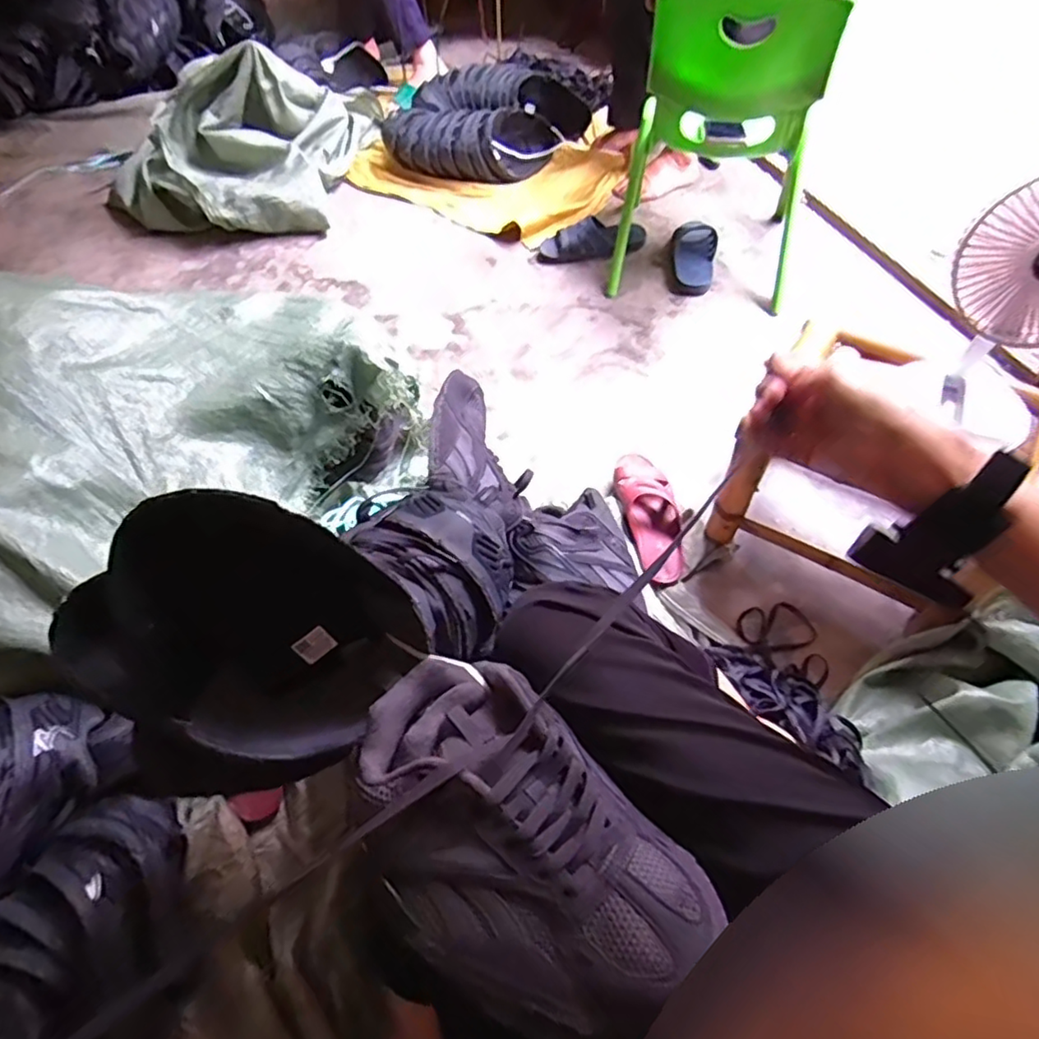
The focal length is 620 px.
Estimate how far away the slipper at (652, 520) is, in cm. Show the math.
Edges: (627, 454), (676, 583)
Physical size across the view ≈ 21.8 cm
Apparent size = sqrt((676 - 627)^2 + (583 - 454)^2) = 138 px
Depth = focal length * physical size / apparent size = 620 * 21.8 / 138 = 97.9 cm
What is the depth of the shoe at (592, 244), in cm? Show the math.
Edges: (539, 246), (646, 233)
Physical size across the view ≈ 24.2 cm
Apparent size = sqrt((646 - 539)^2 + (246 - 233)^2) = 108 px
Depth = focal length * physical size / apparent size = 620 * 24.2 / 108 = 138.9 cm
